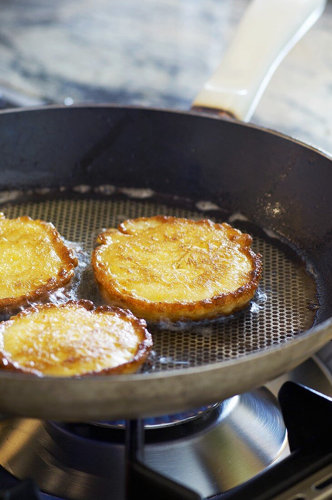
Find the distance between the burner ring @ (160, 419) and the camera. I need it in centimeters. It's 44.9cm away.
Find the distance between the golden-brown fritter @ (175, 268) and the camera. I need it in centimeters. It's 48.6cm away.
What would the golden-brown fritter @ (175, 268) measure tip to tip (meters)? Looks like 0.095m.
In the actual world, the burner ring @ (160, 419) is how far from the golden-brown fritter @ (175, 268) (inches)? Around 3.4in.
